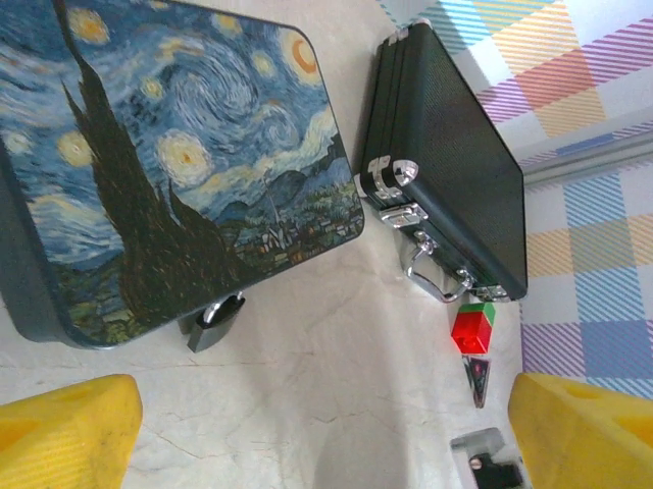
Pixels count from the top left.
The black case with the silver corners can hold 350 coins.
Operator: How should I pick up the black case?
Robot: By its handle, with the latches shut.
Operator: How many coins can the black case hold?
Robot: The black case can hold 350 coins.
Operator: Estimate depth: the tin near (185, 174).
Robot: 0.161 metres
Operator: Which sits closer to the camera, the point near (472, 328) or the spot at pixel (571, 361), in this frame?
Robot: the point near (472, 328)
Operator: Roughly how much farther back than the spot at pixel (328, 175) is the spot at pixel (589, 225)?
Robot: 0.479 metres
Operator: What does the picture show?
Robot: A box with a swirling night-sky painting on its lid and a black case with metal fittings sit on a pale surface, with a padlock and a few small items nearby and yellow gripper fingers at the edge.
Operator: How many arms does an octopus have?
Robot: An octopus has eight arms.
